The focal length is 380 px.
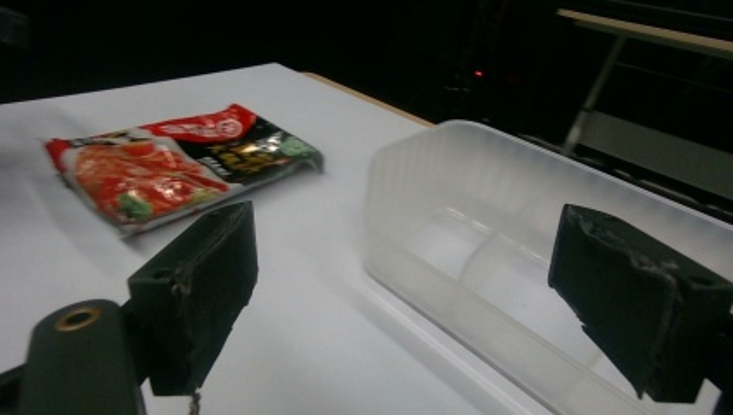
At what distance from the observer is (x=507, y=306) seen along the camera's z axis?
282 millimetres

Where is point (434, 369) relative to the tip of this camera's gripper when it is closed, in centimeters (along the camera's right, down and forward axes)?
(3.4, 9.4, 12.1)

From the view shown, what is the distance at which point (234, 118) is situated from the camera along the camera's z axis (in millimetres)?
422

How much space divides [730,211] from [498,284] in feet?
7.026

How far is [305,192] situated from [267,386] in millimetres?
197

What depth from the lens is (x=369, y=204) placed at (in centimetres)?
27.0

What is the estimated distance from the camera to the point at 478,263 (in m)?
0.253

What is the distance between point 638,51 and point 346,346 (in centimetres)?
176.1

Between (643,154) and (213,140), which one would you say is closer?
(213,140)

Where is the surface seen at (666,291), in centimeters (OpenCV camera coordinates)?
(5.0, 1.4, 6.2)

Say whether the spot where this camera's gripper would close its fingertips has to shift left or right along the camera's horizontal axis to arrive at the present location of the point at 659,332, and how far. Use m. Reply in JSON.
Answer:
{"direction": "right", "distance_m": 0.041}

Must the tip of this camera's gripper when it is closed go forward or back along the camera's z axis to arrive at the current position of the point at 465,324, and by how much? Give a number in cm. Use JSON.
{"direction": "forward", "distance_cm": 12.1}

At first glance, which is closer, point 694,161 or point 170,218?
point 170,218

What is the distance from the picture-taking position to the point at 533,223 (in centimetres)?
32.2

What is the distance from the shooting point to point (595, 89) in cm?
148.2

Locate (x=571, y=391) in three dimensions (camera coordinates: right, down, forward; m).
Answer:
(0.109, 0.098, 0.198)

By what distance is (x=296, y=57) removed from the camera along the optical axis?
1494 millimetres

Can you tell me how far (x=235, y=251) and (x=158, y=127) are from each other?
0.350 m

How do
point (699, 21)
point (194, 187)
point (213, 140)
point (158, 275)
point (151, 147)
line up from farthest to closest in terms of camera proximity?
point (699, 21) → point (213, 140) → point (151, 147) → point (194, 187) → point (158, 275)

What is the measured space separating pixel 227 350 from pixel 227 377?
0.018m

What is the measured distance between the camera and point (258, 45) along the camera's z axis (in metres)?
1.321

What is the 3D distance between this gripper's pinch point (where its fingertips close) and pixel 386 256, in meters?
0.150

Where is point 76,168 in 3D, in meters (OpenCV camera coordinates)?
(-0.226, -0.030, 0.292)

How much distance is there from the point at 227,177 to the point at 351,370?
7.90 inches

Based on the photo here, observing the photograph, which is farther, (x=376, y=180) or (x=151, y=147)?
(x=151, y=147)

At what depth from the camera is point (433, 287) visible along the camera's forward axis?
0.239 m

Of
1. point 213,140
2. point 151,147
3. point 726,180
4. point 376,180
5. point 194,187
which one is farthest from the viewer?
point 726,180
